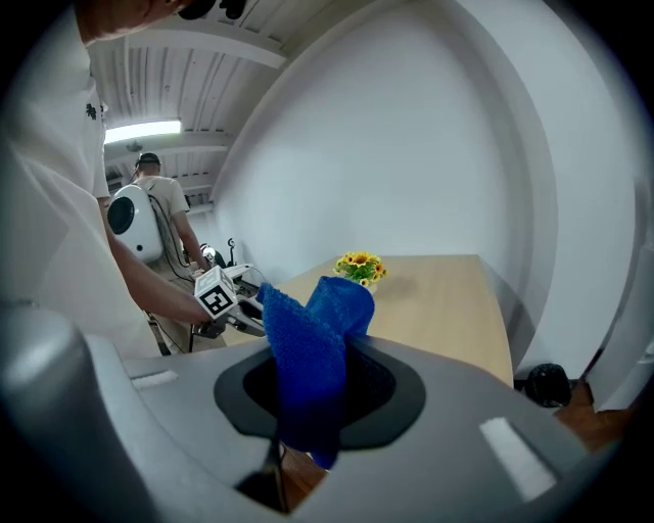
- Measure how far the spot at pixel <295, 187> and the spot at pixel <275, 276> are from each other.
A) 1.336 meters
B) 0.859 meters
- A
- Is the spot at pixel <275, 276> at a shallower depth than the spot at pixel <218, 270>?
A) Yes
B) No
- B
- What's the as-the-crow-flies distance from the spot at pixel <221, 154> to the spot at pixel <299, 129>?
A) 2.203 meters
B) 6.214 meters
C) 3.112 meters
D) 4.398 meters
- A
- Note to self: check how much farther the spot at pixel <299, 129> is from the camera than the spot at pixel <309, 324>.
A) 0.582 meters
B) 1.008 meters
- B
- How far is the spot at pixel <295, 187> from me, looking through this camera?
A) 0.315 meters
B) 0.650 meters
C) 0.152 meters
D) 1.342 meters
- D
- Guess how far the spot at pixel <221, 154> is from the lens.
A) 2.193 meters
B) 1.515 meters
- A
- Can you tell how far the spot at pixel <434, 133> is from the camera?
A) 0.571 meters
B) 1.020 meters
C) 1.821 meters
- A
